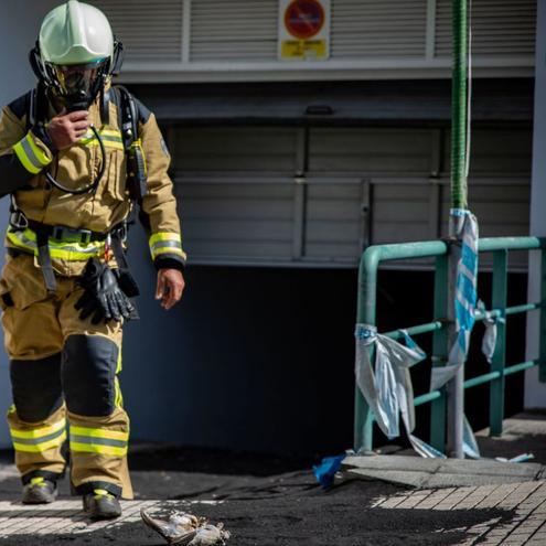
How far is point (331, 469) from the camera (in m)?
12.503
